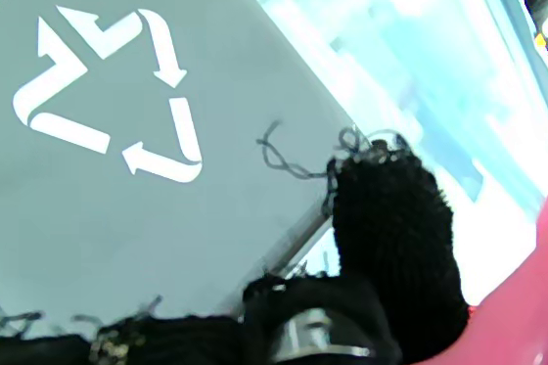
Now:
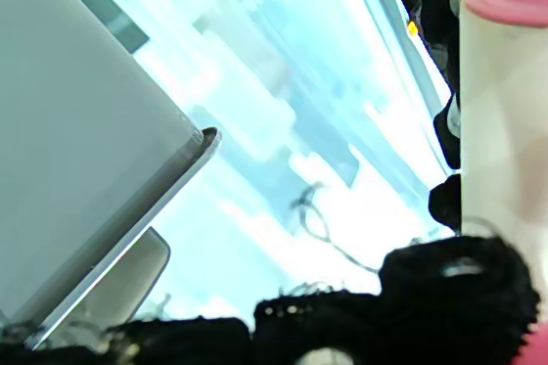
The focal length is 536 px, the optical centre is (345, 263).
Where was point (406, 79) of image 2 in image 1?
[531, 91]
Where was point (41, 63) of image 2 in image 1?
[245, 79]
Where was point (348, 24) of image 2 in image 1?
[473, 39]
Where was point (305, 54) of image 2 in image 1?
[432, 69]
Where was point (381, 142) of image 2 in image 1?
[504, 156]
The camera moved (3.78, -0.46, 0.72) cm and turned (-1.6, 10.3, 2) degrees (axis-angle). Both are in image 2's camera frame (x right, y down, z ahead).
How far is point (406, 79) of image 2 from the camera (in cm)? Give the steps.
In image 1: (531, 91)
Lens distortion: small
With the camera's turn undone = (531, 91) rotated by (1.6, -10.3, -2) degrees = (424, 78)
Shift in x = 424 - 406 = 18 px
Pixels from centre = 424 - 345 = 79 px
Depth = (focal length * move right - pixels from centre * move ahead) / shift = (536 * 3.78 - 79 * 0.72) / 18 = (2026.08 - 56.88) / 18 = 1969.2 / 18 = 109.4 cm
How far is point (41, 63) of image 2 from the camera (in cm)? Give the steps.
In image 1: (245, 79)
Lens distortion: small
With the camera's turn undone = (245, 79) rotated by (1.6, -10.3, -2) degrees = (132, 57)
Shift in x = 132 - 41 = 91 px
Pixels from centre = 132 - 345 = -213 px
Depth = (focal length * move right - pixels from centre * move ahead) / shift = (536 * 3.78 - (-213) * 0.72) / 91 = (2026.08 - (-153.36)) / 91 = 2179.44 / 91 = 23.9 cm
